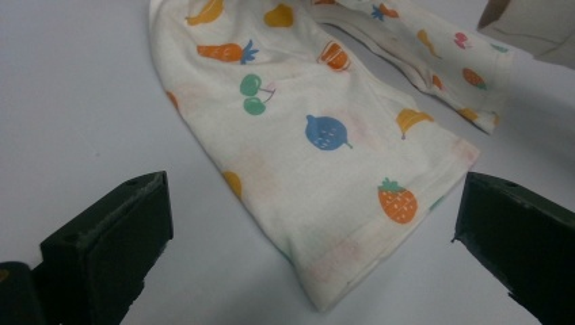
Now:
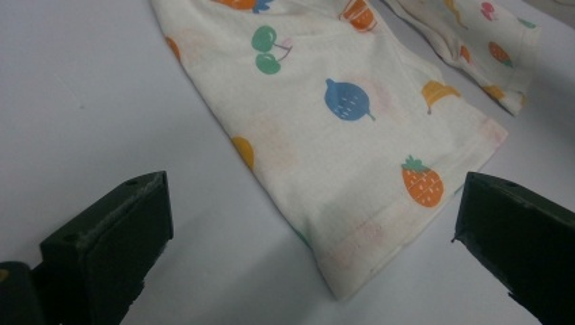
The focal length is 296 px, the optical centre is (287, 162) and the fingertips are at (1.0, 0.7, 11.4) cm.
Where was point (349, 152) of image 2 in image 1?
[328, 178]
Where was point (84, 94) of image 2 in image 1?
[99, 143]
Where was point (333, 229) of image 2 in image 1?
[312, 247]
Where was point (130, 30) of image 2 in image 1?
[137, 88]
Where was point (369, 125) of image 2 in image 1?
[347, 153]
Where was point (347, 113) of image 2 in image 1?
[326, 143]
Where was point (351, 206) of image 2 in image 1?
[330, 226]
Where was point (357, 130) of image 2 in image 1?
[336, 158]
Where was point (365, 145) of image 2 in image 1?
[343, 171]
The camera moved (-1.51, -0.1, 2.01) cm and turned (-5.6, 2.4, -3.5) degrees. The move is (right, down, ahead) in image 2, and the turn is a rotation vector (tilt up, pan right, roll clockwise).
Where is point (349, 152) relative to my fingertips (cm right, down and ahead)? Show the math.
Match in image 1: (328, 178)
Lens distortion: small
Without the rotation = (328, 178) rotated by (5.6, -2.4, 3.5) degrees = (315, 151)
Disparity in x = 315 - 349 = -34 px
Pixels from centre = 315 - 287 = 28 px
Depth = (focal length × move right - pixels from centre × move ahead) / disparity = (296 × (-1.51) - 28 × 2.01) / (-34) = (-446.96 - 56.28) / (-34) = -503.24 / (-34) = 14.8 cm
Right of the camera = (x - centre x) × depth / focal length = (349 - 287) × 14.8 / 296 = 3.1 cm
Down from the camera = (y - centre y) × depth / focal length = (152 - 162) × 14.8 / 296 = -0.5 cm
Offset = (right, down, depth) - fingertips = (3.1, -0.5, 14.8) - (1.0, 0.7, 11.4) = (2.1, -1.2, 3.4) cm
Is that point where the fingertips would close? no
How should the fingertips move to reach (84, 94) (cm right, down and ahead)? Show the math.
Match in image 1: (99, 143)
Lens distortion: small
Without the rotation = (99, 143) rotated by (5.6, -2.4, 3.5) degrees = (81, 100)
Disparity in y = 100 - 94 = 6 px, too small to triangulate
Depth ≈ 12.4 cm
Right of the camera = (x - centre x) × depth / focal length = (84 - 287) × 12.4 / 296 = -8.5 cm
Down from the camera = (y - centre y) × depth / focal length = (94 - 162) × 12.4 / 296 = -2.8 cm
Offset = (right, down, depth) - fingertips = (-8.5, -2.8, 12.4) - (1.0, 0.7, 11.4) = (-9.5, -3.5, 1.0) cm
Is that point where the fingertips would close? no
